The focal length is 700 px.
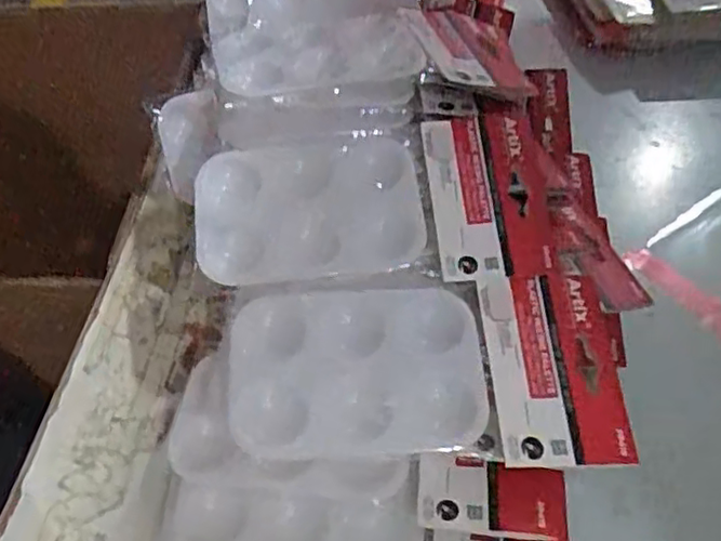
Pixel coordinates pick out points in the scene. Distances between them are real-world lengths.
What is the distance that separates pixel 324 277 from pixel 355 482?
0.105 meters

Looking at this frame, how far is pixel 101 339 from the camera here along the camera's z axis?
458mm

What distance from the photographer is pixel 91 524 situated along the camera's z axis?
368mm

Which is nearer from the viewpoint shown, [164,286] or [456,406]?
[456,406]

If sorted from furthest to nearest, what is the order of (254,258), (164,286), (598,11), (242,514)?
1. (598,11)
2. (164,286)
3. (254,258)
4. (242,514)

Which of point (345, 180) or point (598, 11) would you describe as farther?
point (598, 11)

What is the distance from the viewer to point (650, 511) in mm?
377

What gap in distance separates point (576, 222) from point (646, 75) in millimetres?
390

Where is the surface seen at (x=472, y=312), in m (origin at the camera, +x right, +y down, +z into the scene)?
(0.058, 0.021, 0.363)

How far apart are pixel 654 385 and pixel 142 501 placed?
1.002 ft

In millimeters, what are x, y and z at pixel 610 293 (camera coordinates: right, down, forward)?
(140, 13, 399)

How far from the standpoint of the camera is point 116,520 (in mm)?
379

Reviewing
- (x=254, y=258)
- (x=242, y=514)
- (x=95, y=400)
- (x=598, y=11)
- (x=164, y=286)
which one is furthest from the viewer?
(x=598, y=11)

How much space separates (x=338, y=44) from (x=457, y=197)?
138mm

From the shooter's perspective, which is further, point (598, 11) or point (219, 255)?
point (598, 11)

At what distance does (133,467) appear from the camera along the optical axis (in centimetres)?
39.2

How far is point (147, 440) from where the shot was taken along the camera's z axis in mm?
406

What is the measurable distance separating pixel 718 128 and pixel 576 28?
0.571 ft

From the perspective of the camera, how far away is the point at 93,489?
1.258 ft

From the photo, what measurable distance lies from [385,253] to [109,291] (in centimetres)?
22.3

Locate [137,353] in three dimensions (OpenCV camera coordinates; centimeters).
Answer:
(-14.7, 5.5, 45.2)

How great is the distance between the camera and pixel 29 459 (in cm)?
40.0

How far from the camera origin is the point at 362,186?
38.9 centimetres
